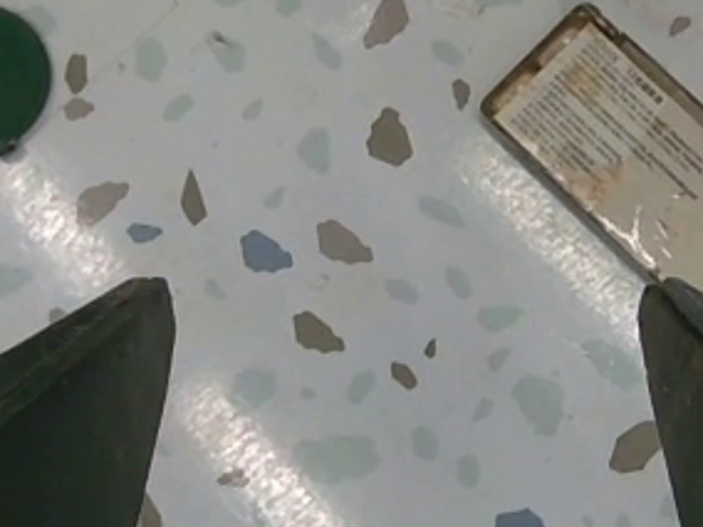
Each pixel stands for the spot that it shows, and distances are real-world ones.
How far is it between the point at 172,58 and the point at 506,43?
0.378 ft

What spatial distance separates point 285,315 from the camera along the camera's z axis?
32.8 centimetres

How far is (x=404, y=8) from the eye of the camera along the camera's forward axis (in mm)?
328

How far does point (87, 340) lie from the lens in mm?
118

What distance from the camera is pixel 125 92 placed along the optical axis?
339 millimetres

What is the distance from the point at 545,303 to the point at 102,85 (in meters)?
0.17

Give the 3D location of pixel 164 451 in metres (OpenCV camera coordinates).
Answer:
(-0.061, 0.061, 0.331)

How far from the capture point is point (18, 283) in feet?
1.11

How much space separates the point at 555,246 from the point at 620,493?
0.267 feet

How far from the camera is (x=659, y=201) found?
30.3 cm

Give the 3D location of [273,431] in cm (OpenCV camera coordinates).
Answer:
(-2.5, 5.5, 32.7)

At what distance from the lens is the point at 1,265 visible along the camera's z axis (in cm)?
34.1

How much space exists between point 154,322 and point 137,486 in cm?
2.3

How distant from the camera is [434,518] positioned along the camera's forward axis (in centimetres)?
31.9

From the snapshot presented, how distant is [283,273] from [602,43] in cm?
13.0

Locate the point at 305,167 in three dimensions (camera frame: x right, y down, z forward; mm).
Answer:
(-15, -33, 330)

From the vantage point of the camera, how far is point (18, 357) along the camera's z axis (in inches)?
4.43

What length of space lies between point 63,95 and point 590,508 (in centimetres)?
22.5
